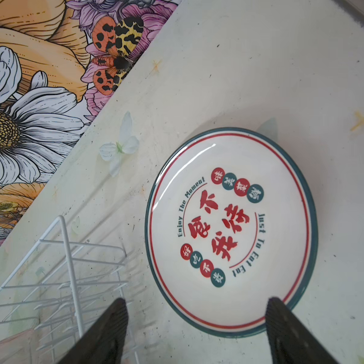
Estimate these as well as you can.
Q1. How far forward is the flat plate at [228, 234], measured from the fingertips along where the gripper points?
A1. 119mm

Q2. Please say whether the flat plate at [228, 234] lies to the right of the robot's hand. Reply YES or NO.
A2. YES

